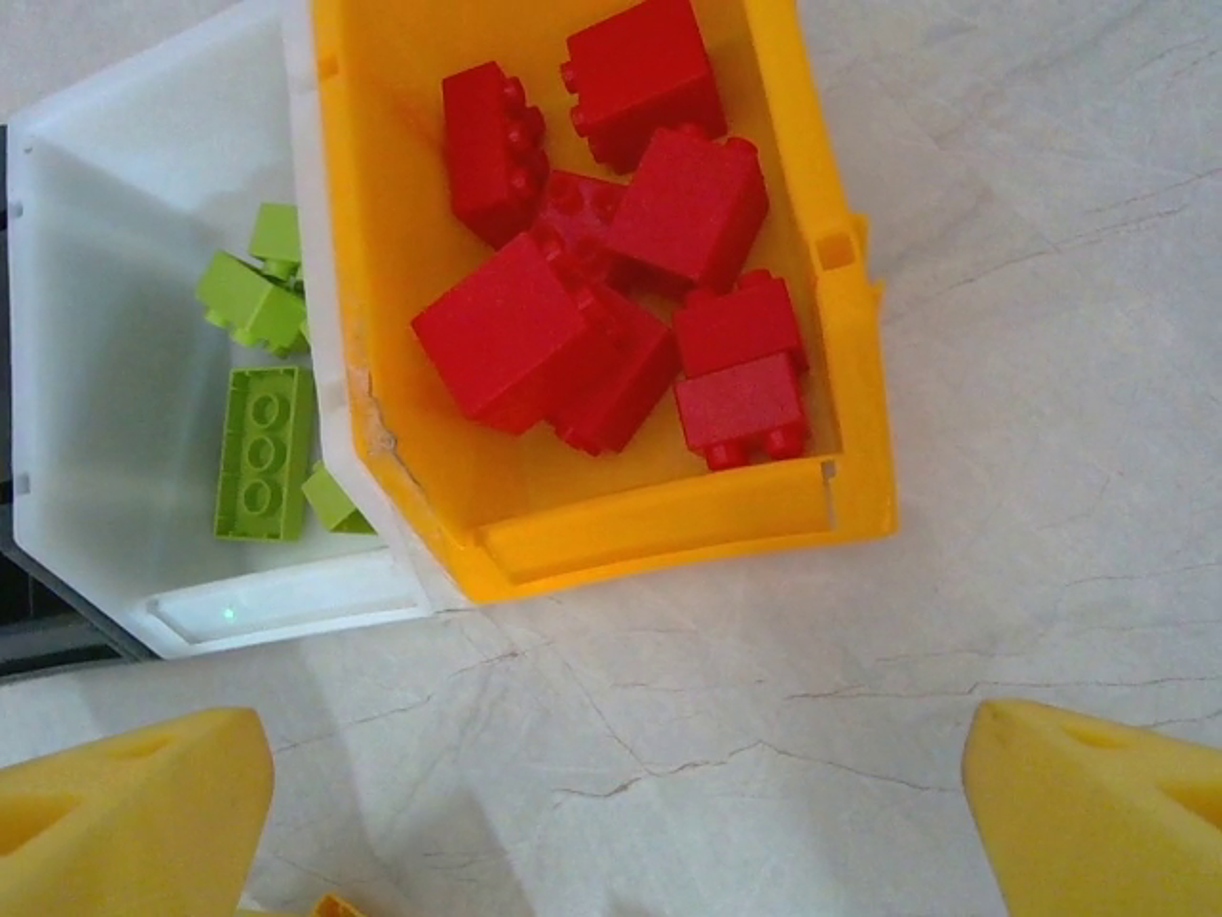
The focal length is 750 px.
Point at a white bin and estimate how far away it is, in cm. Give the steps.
Location: (115, 383)
Endpoints: (104, 71), (238, 646)
Apparent size = √((238 - 104)² + (646 - 71)²) = 590 px
True size ≈ 18.4 cm
Distance from the camera = focal length · true size / apparent size = 750 · 18.4 / 590 = 23.4 cm
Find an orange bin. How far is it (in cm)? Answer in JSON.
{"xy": [650, 526], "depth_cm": 19.4}
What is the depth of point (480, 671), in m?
0.25
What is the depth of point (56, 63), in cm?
36.1
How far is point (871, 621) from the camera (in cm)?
21.2
